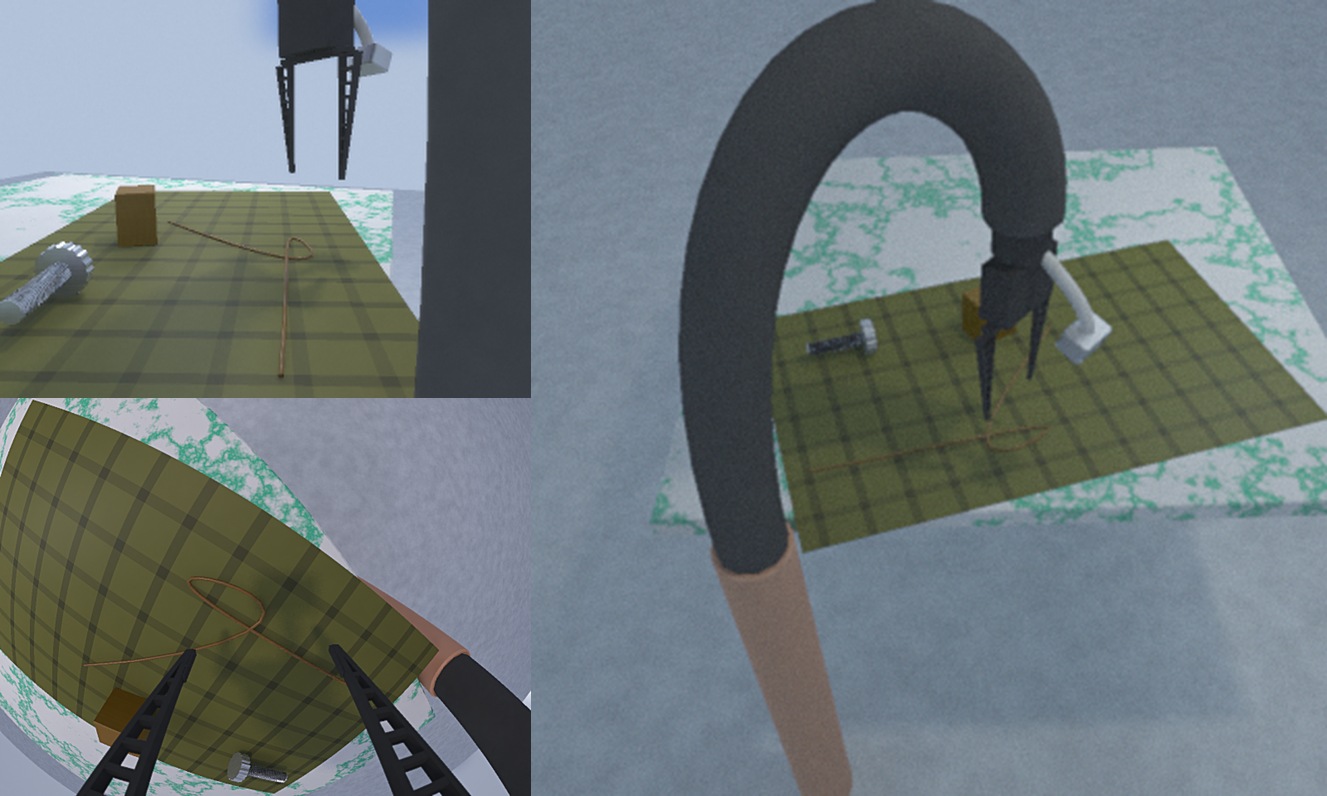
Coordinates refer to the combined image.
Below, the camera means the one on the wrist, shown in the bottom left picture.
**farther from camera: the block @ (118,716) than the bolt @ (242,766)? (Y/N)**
N

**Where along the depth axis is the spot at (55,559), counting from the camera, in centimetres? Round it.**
roughly 19 cm

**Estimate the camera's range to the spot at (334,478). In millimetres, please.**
roughly 803 mm

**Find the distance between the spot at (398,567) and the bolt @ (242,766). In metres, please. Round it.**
roughly 1.00 m

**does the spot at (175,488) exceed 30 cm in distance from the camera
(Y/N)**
N

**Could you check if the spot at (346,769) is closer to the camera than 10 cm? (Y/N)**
N

